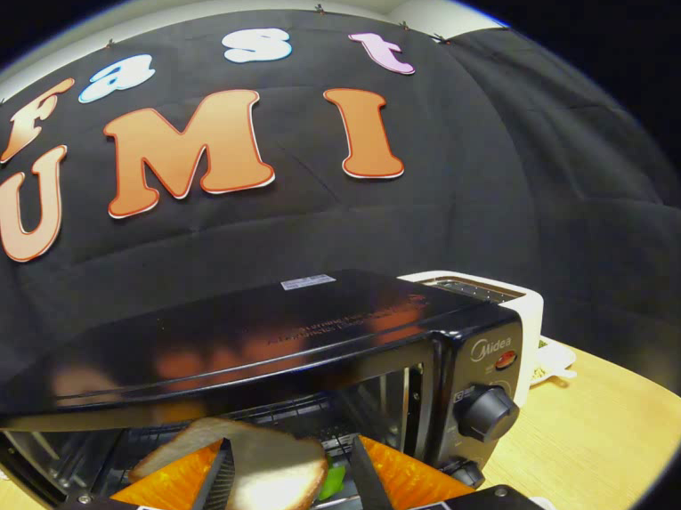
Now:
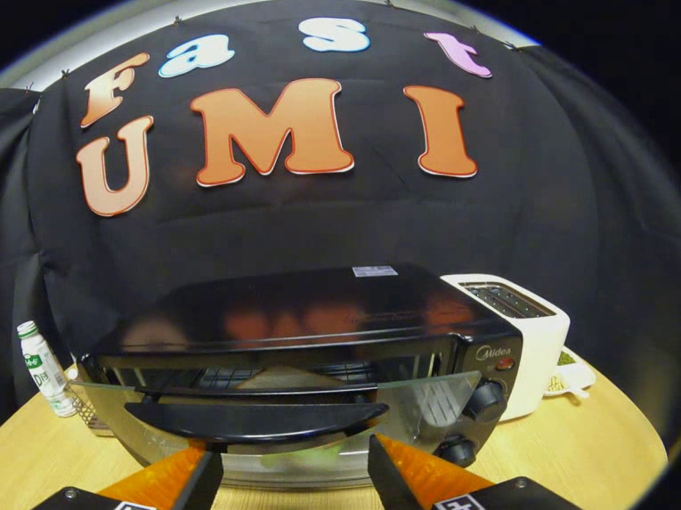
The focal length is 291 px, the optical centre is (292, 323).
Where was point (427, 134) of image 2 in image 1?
[350, 137]
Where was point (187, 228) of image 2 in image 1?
[103, 265]
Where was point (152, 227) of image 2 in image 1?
[70, 269]
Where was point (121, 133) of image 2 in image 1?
[35, 167]
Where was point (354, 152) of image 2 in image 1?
[274, 164]
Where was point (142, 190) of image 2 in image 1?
[56, 229]
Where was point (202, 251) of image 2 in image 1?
[121, 290]
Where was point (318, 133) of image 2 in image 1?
[234, 148]
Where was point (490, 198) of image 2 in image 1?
[419, 196]
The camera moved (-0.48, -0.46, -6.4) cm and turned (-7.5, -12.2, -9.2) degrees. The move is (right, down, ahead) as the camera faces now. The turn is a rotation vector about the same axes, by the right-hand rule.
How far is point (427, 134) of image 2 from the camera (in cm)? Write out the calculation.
Same point in image 1: (350, 137)
Lens distortion: too large to triangulate
Depth by eye: about 44.7 cm
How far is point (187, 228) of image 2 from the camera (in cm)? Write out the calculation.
Same point in image 1: (103, 265)
Lens distortion: too large to triangulate
Depth by eye: about 58.0 cm
